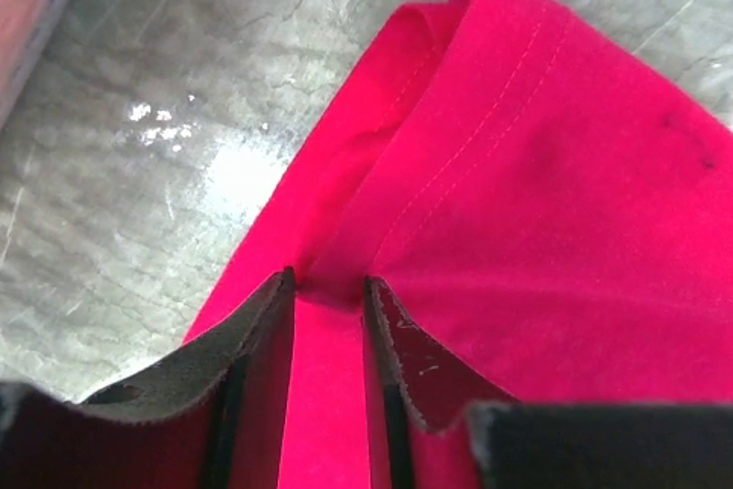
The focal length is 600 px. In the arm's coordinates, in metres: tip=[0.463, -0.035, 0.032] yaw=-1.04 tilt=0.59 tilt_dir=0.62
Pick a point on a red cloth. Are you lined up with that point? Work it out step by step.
Red cloth: pixel (560, 216)
Spot straight below the gripper: (330, 276)
Gap right in the picture ≈ 0.057 m
Gap up in the picture ≈ 0.019 m
Picture right, in the arm's axes = (cos(yaw), sin(yaw)) = (cos(-1.04), sin(-1.04)) = (0.506, -0.862)
Picture up, in the arm's axes = (-sin(yaw), cos(yaw)) = (0.862, 0.506)
Move = gap right · picture right + gap up · picture up = 0.057 · (0.506, -0.862) + 0.019 · (0.862, 0.506) = (0.045, -0.040) m
Goal = tip + move = (0.463, -0.035) + (0.045, -0.040) = (0.508, -0.075) m
Distance to move = √(0.045² + (-0.040)²) = 0.060 m
Lined up (within 0.02 m)? 0.060 ≥ 0.02, so no
